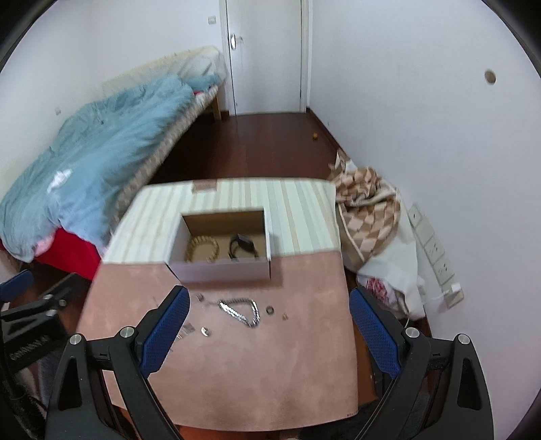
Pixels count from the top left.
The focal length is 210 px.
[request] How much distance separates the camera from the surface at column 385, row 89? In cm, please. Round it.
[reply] Roughly 73 cm
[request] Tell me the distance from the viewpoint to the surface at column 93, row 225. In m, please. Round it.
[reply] Roughly 0.44 m
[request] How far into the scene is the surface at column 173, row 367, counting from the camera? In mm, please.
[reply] Roughly 270 mm
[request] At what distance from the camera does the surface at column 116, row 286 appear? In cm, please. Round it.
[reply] Roughly 37 cm
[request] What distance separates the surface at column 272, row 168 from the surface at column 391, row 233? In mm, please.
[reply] Roughly 947 mm
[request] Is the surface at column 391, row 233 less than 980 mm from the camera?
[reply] Yes
